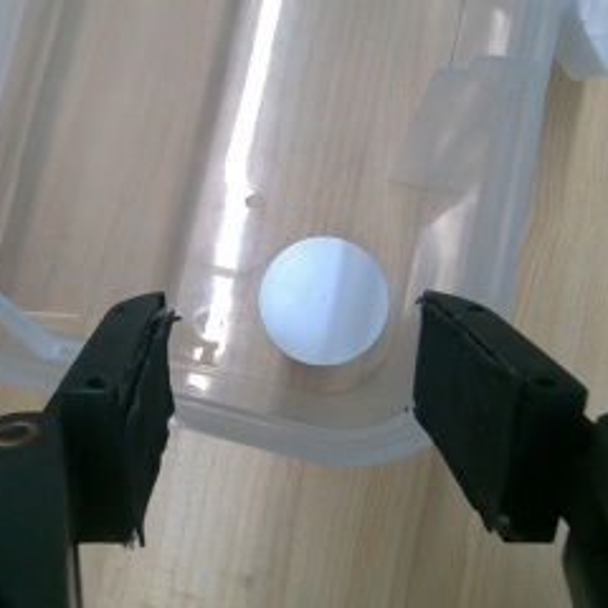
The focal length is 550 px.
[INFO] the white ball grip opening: 5.2 centimetres.
